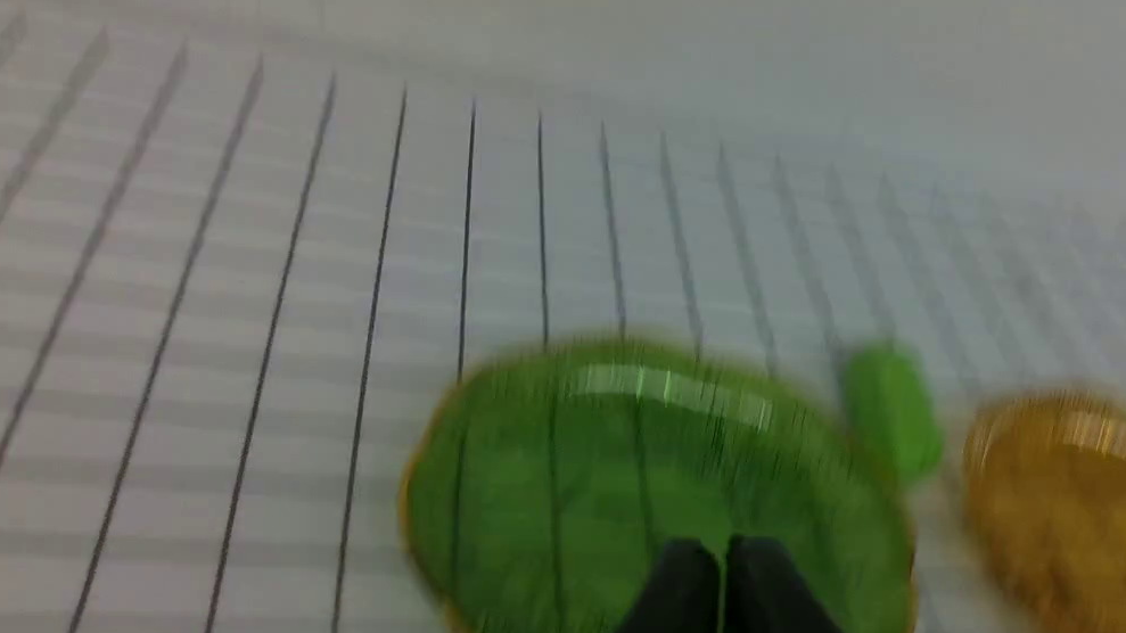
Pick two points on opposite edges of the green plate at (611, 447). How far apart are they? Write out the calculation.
Actual size ≈ 24.5 cm
Edges: (405, 533), (898, 491)
Apparent size = √((898 − 405)² + (533 − 491)²) = 495 px
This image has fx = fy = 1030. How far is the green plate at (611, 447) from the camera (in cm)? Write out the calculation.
Distance from the camera = focal length × actual size ÷ apparent size = 1030 × 24.5 ÷ 495 = 51.0 cm
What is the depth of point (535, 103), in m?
0.754
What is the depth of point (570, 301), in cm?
61.8
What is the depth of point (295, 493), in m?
0.468
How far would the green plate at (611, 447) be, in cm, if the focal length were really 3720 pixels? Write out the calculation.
Distance from the camera = focal length × actual size ÷ apparent size = 3720 × 24.5 ÷ 495 = 184.1 cm
